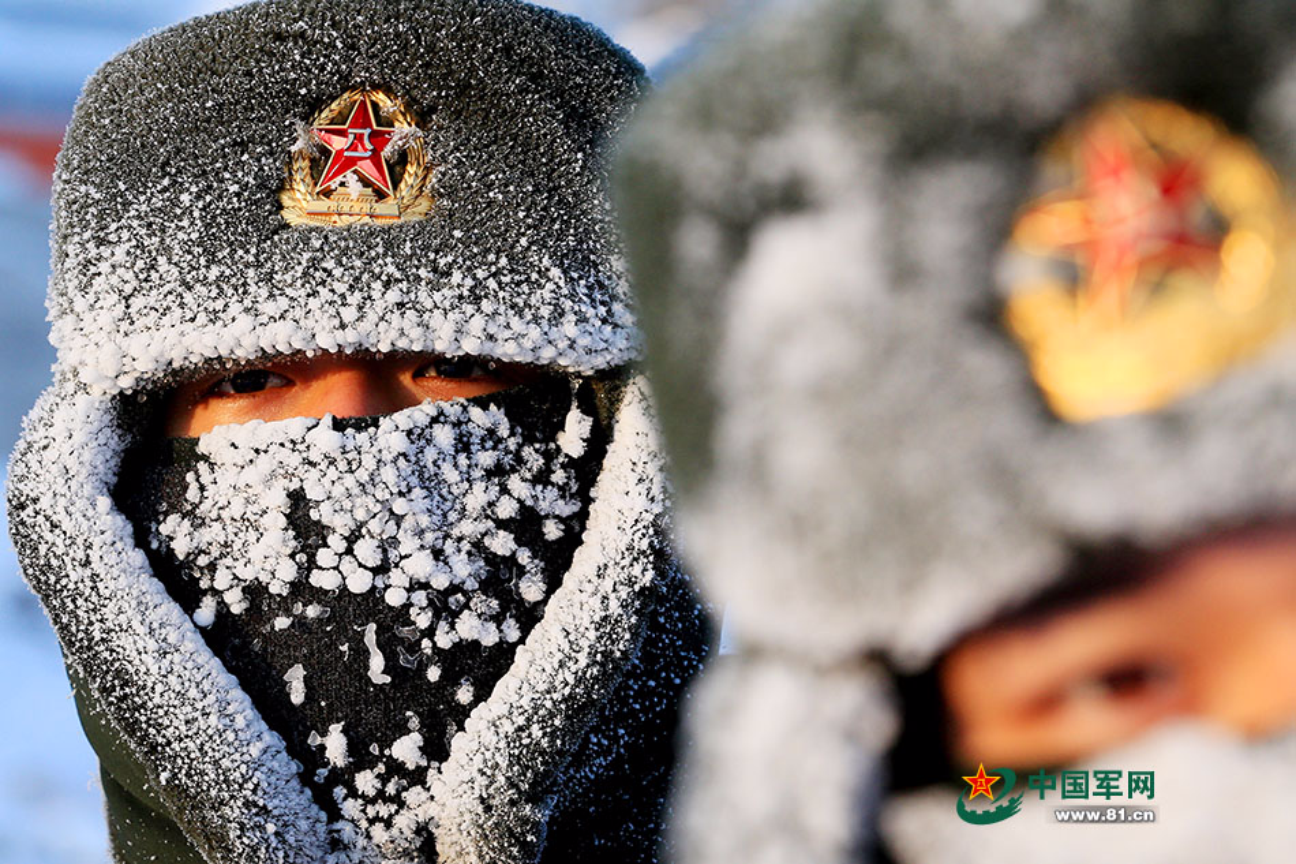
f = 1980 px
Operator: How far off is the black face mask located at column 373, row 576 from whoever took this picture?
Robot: About 62.8 centimeters from the camera.
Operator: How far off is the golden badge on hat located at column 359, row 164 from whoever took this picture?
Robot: About 63.5 centimeters from the camera.
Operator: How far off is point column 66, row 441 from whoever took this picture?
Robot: About 65.1 centimeters from the camera.
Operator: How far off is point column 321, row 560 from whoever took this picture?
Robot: About 62.9 centimeters from the camera.
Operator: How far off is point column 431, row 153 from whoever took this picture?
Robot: About 64.0 centimeters from the camera.
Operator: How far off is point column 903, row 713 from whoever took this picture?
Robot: About 38.6 centimeters from the camera.
